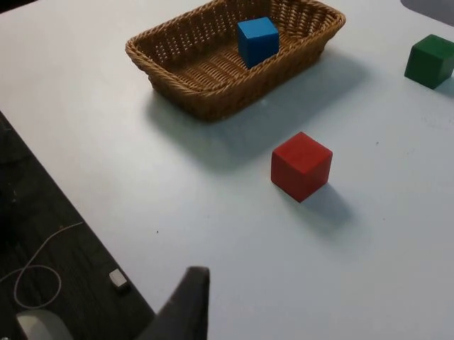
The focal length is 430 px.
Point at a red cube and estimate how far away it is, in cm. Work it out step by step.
Position in the image: (301, 166)
Edges: (282, 189), (318, 143)
Span in the image = √((318 − 282)² + (189 − 143)²) = 58 px
True span ≈ 6.6 cm
Distance from the camera = focal length × true span / span in the image = 430 × 6.6 / 58 = 48.9 cm
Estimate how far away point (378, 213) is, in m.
0.48
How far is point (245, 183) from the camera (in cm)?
52.0
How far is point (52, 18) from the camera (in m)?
0.83
